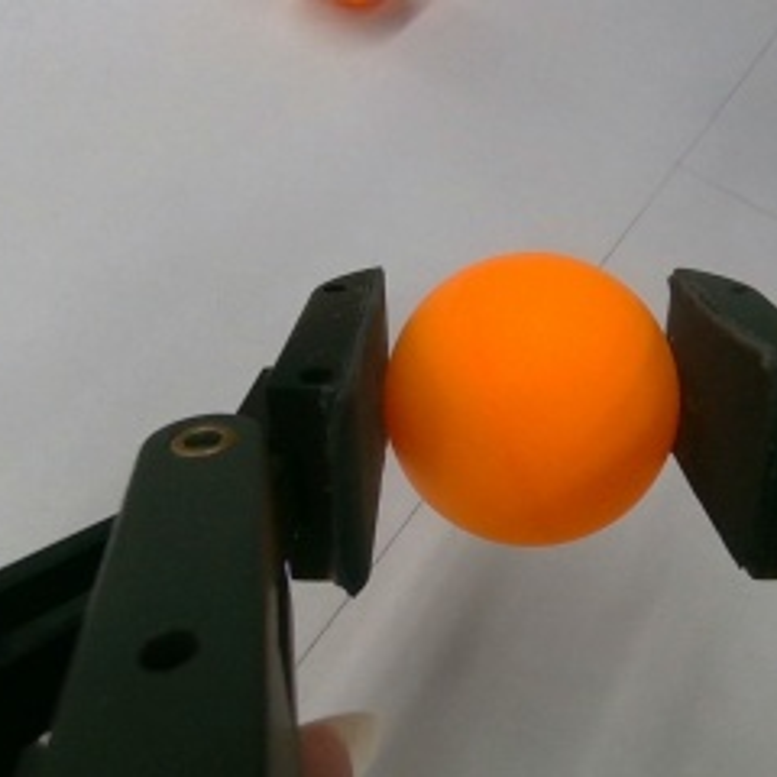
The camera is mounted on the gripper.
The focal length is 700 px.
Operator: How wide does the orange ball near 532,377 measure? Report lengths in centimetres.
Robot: About 4 centimetres.
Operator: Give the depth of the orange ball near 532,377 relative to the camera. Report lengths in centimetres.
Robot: About 9 centimetres.
